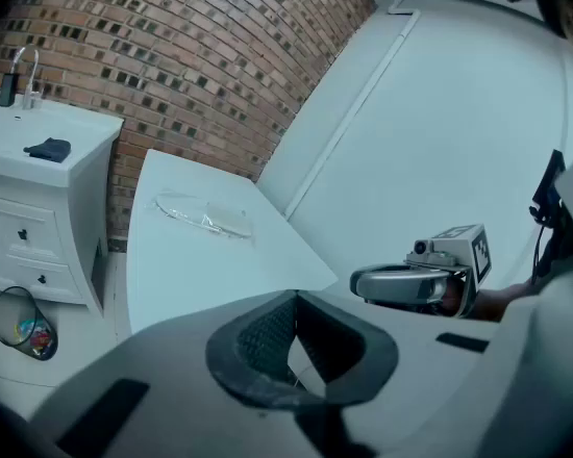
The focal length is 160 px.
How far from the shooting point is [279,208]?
0.887 meters

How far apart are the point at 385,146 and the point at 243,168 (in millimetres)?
811

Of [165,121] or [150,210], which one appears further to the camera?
[165,121]

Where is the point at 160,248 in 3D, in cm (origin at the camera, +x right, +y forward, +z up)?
(-25.4, 27.4, -4.3)

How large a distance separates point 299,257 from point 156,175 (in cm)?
58.0

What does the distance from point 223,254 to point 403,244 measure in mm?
584

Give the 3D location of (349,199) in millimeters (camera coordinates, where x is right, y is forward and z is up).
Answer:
(268, 630, 125)

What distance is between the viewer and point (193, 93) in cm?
51.7

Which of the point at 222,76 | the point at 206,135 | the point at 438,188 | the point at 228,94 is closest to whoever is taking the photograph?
the point at 438,188

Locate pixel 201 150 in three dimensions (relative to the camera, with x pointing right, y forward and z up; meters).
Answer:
(-0.464, 0.735, 0.416)

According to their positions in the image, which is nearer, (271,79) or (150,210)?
(150,210)

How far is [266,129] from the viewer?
84.4 cm

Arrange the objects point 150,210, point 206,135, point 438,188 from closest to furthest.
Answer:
point 150,210, point 438,188, point 206,135

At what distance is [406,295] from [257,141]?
1.007m

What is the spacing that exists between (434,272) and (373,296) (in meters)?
0.063

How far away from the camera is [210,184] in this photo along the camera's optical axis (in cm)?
61.9

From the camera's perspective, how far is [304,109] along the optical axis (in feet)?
2.701

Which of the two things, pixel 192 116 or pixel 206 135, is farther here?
pixel 206 135

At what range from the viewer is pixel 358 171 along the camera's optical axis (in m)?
0.606

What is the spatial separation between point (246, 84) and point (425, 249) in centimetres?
96.2

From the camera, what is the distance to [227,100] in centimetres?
62.1

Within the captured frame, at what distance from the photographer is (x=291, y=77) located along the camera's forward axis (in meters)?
0.669

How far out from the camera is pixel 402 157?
48.6 cm
